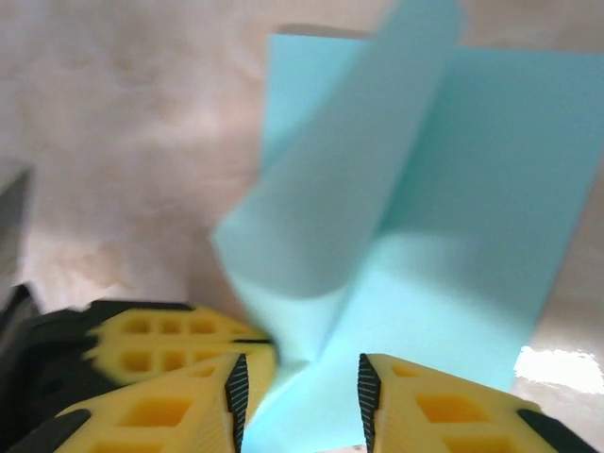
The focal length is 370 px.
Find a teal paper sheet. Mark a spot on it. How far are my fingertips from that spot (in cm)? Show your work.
Where the fingertips would meet: at (304, 370), depth ≈ 9.3 cm
Teal paper sheet: at (368, 244), depth ≈ 12.0 cm
Ahead = object depth - fingertip depth = 12.0 - 9.3 = 2.7 cm
Right of the fingertips ≈ 2.1 cm
Down from the fingertips ≈ -3.1 cm
Total distance = sqrt(ahead^2 + right^2 + down^2) = sqrt(2.7^2 + 2.1^2 + (-3.1)^2) = 4.6 cm
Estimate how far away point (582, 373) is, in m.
0.097
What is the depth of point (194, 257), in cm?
16.6
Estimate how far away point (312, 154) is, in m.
0.121
